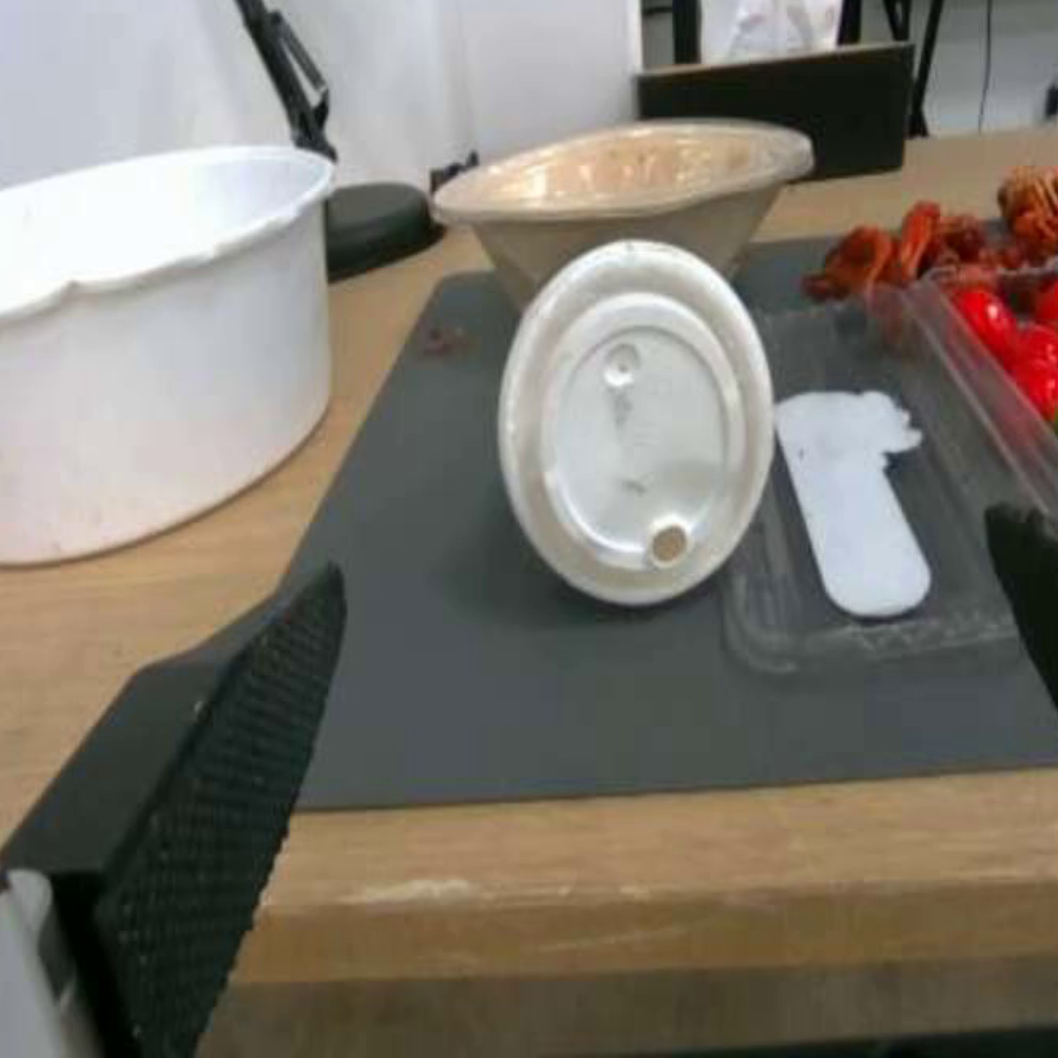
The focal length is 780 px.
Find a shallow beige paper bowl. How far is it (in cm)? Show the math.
Position in the image: (572, 215)
Edges: (476, 231), (784, 182)
Span in pixels = √((784 − 476)² + (231 − 182)²) = 312 px
Actual span ≈ 16.3 cm
Distance from the camera = focal length × actual span ÷ span in pixels = 780 × 16.3 ÷ 312 = 40.8 cm
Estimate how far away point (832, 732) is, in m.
0.218
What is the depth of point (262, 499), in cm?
36.0
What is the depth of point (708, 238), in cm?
41.0
